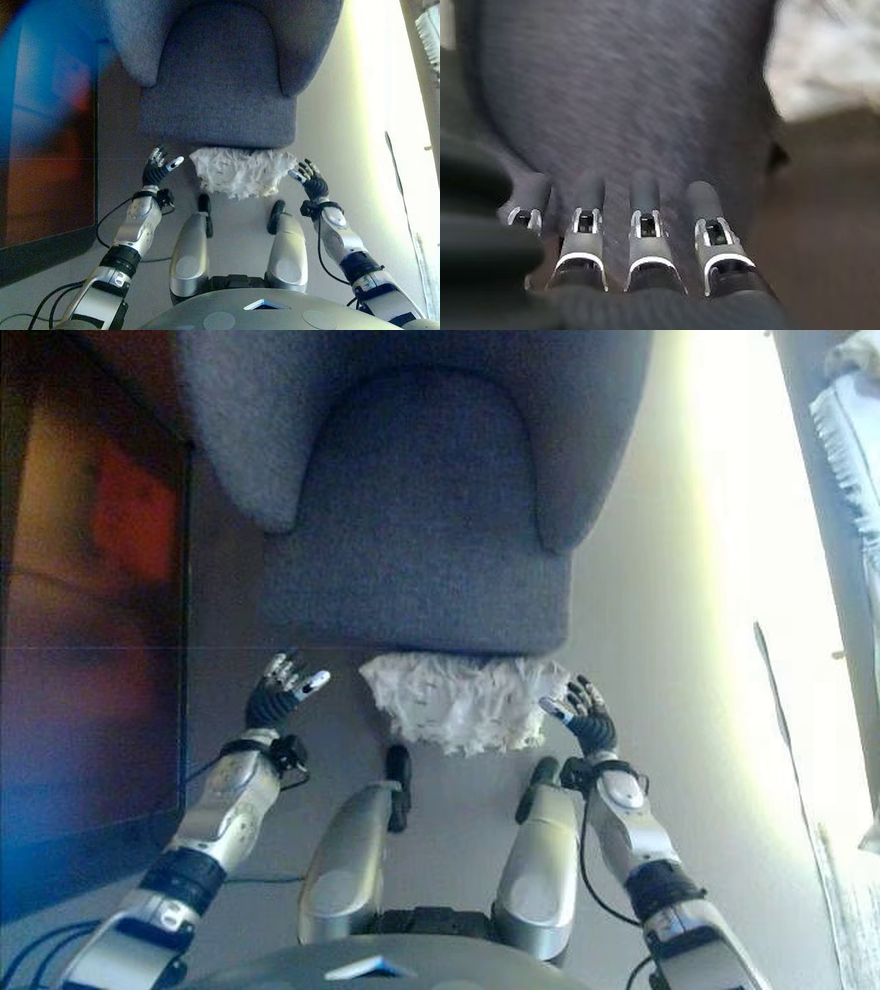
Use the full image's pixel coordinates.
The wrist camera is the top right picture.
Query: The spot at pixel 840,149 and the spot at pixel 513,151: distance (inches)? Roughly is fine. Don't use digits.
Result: Nineteen inches
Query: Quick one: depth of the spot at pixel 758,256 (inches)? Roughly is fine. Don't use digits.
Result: Twenty-six inches
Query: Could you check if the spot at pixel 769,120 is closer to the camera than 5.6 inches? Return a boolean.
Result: False
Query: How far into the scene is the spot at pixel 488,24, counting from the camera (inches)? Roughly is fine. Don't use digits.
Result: Twenty-one inches
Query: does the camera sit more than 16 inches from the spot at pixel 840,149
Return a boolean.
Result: True
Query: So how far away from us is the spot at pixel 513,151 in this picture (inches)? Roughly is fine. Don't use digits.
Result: Nineteen inches
